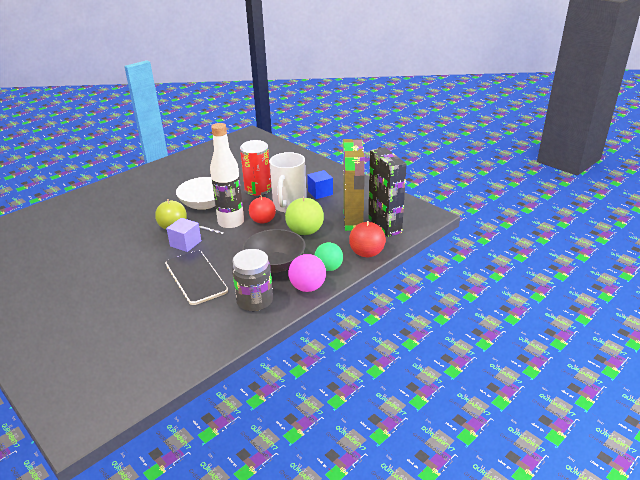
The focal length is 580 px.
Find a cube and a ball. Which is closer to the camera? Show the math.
Cube: pixel (320, 184), depth ≈ 138.0 cm
Ball: pixel (307, 273), depth ≈ 106.0 cm
Depths: 106.0 < 138.0
Closer: ball
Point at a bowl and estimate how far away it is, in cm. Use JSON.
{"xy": [197, 193], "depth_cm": 141.5}
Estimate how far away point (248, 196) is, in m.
1.415
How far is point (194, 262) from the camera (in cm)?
117.9
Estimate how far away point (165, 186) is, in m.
1.468
